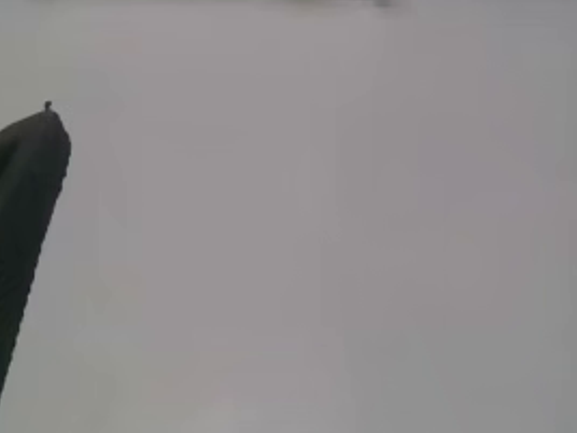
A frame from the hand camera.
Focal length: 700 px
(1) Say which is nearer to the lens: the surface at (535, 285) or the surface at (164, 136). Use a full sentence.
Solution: Checking the surface at (535, 285) against the surface at (164, 136), the one with less depth is the surface at (535, 285).
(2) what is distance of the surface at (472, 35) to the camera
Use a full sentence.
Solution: Measured from the camera, the surface at (472, 35) is 17.6 inches away.
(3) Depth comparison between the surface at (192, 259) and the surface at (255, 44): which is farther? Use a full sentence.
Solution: Out of the surface at (192, 259) and the surface at (255, 44), the one further from the camera is the surface at (255, 44).
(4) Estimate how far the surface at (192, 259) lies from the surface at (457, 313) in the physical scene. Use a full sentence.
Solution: The distance separating the surface at (457, 313) and the surface at (192, 259) is roughly 4.6 inches.
